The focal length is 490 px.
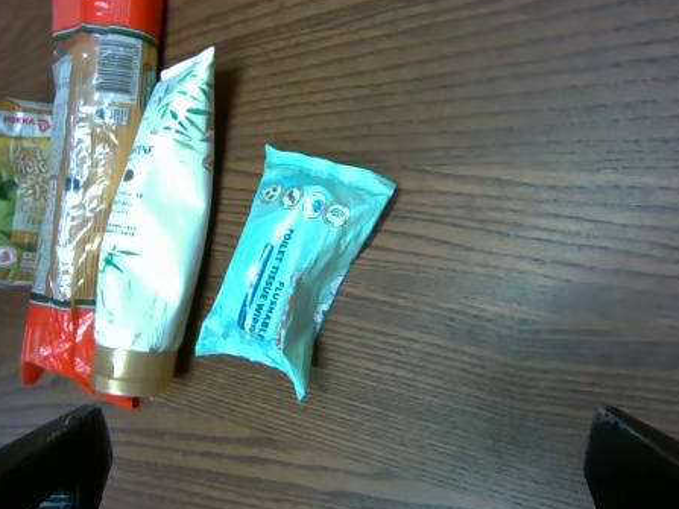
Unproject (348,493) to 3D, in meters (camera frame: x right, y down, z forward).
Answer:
(0.005, 0.131, 0.270)

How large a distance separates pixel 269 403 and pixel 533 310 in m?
0.16

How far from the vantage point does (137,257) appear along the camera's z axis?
11.61 inches

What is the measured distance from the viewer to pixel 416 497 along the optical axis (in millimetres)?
255

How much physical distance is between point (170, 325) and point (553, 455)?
0.717 ft

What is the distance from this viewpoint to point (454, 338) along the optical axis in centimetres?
25.2

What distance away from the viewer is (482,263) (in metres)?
0.25

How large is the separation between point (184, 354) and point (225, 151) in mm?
136

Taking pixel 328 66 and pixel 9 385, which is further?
pixel 9 385

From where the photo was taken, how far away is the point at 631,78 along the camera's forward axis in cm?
22.5

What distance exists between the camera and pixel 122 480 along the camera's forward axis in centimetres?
34.1

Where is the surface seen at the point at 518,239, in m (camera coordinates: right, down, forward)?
(0.088, -0.008, 0.242)

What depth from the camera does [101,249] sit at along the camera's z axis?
301mm

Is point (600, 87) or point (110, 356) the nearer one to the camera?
point (600, 87)

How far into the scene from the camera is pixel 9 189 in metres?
0.34

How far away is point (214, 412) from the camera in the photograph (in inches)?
12.25

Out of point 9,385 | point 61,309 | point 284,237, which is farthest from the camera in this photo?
point 9,385

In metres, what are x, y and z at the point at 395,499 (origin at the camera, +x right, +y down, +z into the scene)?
(0.030, 0.129, 0.259)

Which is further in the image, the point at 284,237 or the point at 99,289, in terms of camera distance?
the point at 99,289

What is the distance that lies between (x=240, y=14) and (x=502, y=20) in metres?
0.17

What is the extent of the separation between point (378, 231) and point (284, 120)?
9.4cm

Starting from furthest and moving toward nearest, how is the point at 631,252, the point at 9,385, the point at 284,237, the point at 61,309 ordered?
the point at 9,385 → the point at 61,309 → the point at 284,237 → the point at 631,252

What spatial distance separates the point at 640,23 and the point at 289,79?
0.618 ft
